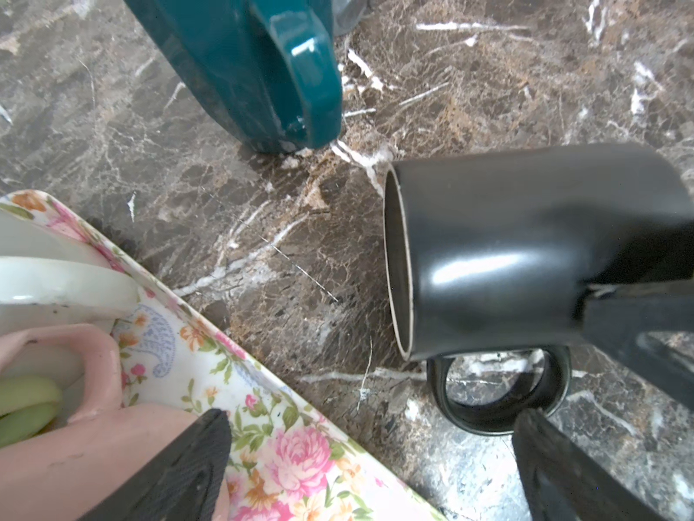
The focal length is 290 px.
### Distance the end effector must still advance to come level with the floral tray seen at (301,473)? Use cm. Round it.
The floral tray seen at (301,473) is 2 cm ahead.

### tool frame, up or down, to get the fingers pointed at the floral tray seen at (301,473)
In the gripper's own frame, the vertical direction toward the floral tray seen at (301,473) is down.

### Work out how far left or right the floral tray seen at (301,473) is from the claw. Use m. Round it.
That's 0.03 m to the left.

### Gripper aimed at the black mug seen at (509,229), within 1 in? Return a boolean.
False

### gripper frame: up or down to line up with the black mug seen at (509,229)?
For pointing at the black mug seen at (509,229), the required vertical shift in the gripper frame is up.

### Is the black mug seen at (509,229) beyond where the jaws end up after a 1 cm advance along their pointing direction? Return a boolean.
True

